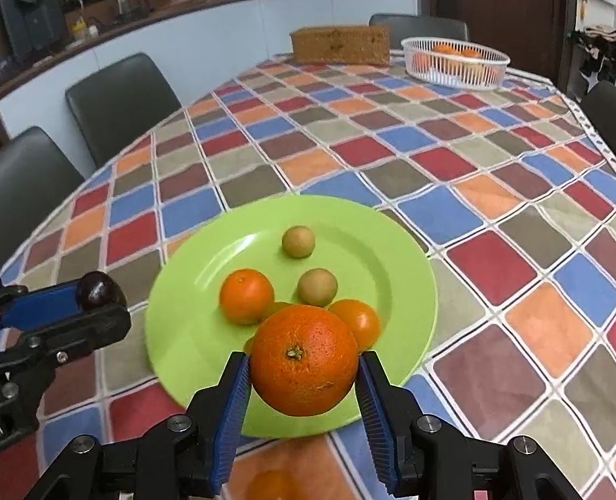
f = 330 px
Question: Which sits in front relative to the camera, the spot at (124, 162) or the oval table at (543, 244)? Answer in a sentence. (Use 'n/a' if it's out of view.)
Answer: The oval table at (543, 244) is closer to the camera.

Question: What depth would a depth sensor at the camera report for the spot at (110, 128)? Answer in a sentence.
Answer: The camera is 858 millimetres from the spot at (110, 128).

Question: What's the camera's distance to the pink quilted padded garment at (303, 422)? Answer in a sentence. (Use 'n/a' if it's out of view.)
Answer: n/a

